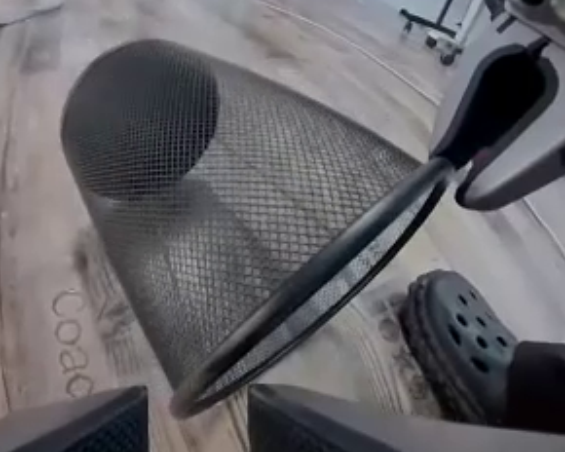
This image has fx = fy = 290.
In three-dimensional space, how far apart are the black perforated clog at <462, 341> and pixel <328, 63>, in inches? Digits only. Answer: 29.7
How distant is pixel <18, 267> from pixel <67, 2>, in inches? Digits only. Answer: 44.4
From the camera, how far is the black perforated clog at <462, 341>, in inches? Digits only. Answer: 11.8
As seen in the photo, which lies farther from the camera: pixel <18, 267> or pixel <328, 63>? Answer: pixel <328, 63>
